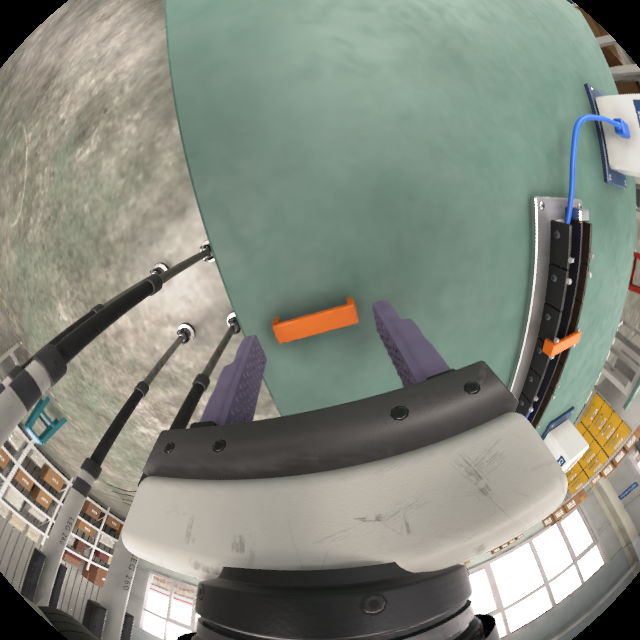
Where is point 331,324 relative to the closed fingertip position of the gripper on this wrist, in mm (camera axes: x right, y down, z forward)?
(10, -5, 9)

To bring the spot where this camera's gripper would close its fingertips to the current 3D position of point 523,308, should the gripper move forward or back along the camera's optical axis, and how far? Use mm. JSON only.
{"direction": "forward", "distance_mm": 26}

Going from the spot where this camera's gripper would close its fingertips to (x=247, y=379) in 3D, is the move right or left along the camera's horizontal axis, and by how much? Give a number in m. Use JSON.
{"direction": "left", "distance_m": 0.035}

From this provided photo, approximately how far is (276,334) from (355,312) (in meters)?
0.054

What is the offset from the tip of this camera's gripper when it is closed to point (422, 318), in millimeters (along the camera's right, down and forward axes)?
(81, -9, 26)

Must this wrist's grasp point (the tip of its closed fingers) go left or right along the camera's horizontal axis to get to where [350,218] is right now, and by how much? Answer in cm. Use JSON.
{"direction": "right", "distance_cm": 2.1}

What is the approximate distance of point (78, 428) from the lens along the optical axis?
1542 millimetres

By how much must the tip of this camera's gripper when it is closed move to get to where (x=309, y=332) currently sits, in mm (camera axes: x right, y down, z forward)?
(-5, 1, 11)

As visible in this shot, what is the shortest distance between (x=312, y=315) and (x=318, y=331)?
0.012 meters

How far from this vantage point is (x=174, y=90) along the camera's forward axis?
0.306 ft

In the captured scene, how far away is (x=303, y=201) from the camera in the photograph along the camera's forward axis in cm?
13.9

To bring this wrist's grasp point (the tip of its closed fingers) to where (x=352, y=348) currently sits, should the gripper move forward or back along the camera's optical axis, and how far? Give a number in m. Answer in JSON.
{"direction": "forward", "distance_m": 0.034}

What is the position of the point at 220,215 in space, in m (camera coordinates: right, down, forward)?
(-0.064, -0.067, 0.139)

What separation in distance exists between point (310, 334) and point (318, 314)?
0.015 m

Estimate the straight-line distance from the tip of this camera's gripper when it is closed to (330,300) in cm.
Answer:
2.8

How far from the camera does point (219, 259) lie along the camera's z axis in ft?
0.499

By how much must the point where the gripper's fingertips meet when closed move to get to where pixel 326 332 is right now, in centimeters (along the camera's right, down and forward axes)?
(0.7, 0.1, 2.7)

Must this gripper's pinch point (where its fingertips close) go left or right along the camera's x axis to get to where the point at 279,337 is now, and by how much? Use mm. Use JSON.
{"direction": "left", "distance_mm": 25}

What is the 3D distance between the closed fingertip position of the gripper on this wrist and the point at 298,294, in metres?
0.031

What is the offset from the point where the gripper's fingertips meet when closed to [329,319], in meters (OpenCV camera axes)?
(0.008, -0.008, 0.007)
